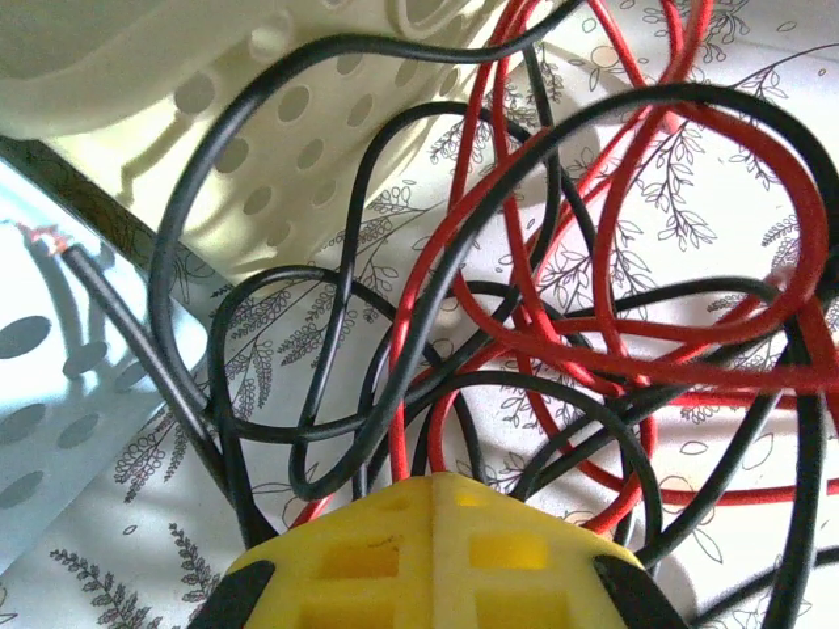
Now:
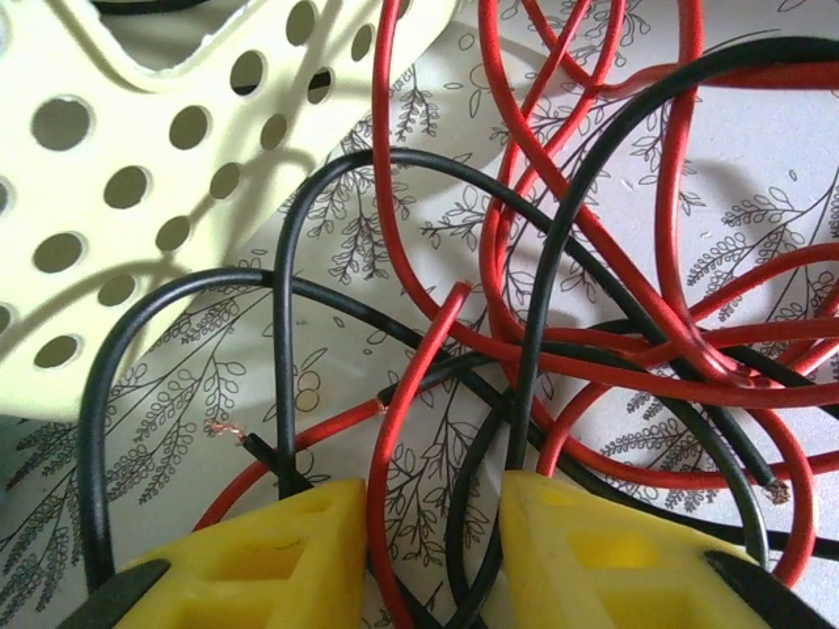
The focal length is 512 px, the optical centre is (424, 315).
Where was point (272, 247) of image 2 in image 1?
[419, 179]
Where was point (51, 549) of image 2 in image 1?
[241, 394]
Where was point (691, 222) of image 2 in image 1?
[769, 196]
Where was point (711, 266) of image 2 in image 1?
[782, 233]
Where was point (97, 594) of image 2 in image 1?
on the gripper
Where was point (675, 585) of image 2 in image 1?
on the gripper
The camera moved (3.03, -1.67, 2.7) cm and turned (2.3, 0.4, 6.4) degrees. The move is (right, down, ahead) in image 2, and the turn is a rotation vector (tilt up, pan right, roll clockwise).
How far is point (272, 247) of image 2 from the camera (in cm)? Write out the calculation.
Same point in image 1: (419, 179)
Lens distortion: small
With the camera's turn undone = (419, 179) rotated by (-2.3, -0.4, -6.4) degrees = (402, 202)
Shift in x = 402 − 272 = 130 px
Pixels from centre = 402 − 424 = -22 px
Depth = (focal length × move right − pixels from centre × move ahead) ÷ shift = (512 × 3.03 − (-22) × 2.7) ÷ 130 = (1551.36 − (-59.4)) ÷ 130 = 1610.76 ÷ 130 = 12.4 cm
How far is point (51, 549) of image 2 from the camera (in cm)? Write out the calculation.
Same point in image 1: (241, 394)
Lens distortion: small
With the camera's turn undone = (241, 394) rotated by (-2.3, -0.4, -6.4) degrees = (247, 436)
Shift in x = 247 − 51 = 196 px
Pixels from centre = 247 − 424 = -177 px
Depth = (focal length × move right − pixels from centre × move ahead) ÷ shift = (512 × 3.03 − (-177) × 2.7) ÷ 196 = (1551.36 − (-477.9)) ÷ 196 = 2029.26 ÷ 196 = 10.4 cm
